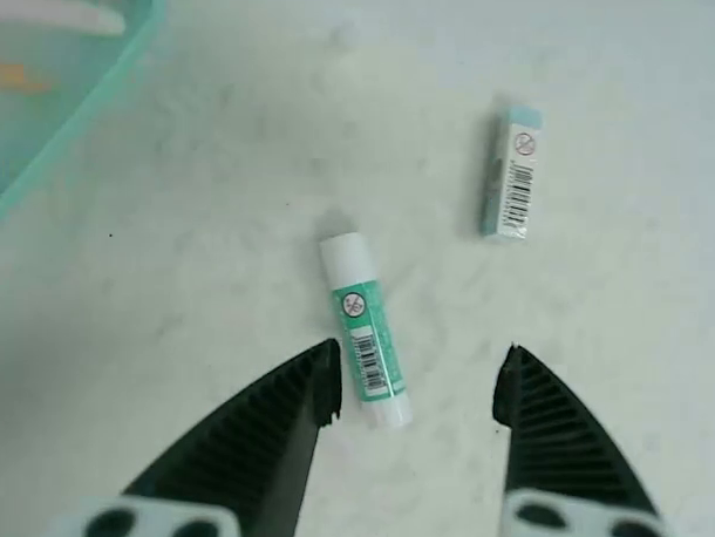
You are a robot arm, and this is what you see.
From where this photo was taken, how far away is pixel (230, 439) in m? Tell me briefly.
Answer:
Pixel (230, 439) is at a depth of 0.098 metres.
Looking at this photo, what's the depth of pixel (90, 135) in m? Answer in a sentence.
Answer:
Relative to the camera, pixel (90, 135) sits at a depth of 0.223 metres.
what's the real distance pixel (29, 250) to pixel (559, 505)
Answer in m. Answer in a sentence.
Answer:
The vector from pixel (29, 250) to pixel (559, 505) has a length of 0.218 metres.
How far back from the lens is pixel (182, 55) in m? Tell me briefly.
Answer:
The image puts pixel (182, 55) at a depth of 0.231 metres.
is pixel (559, 505) nearer to camera compared to pixel (29, 250)
Answer:
yes
What's the distance to pixel (109, 368) from the camera position in m? Tell me briefly.
Answer:
Along the camera's viewing axis, pixel (109, 368) is 0.218 metres out.
